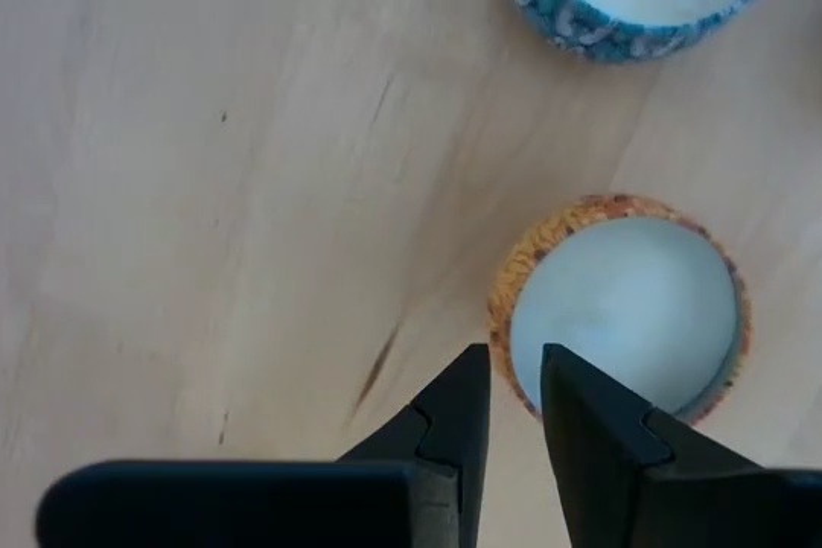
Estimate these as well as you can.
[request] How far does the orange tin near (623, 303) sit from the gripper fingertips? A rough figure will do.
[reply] Approximately 1 inch.
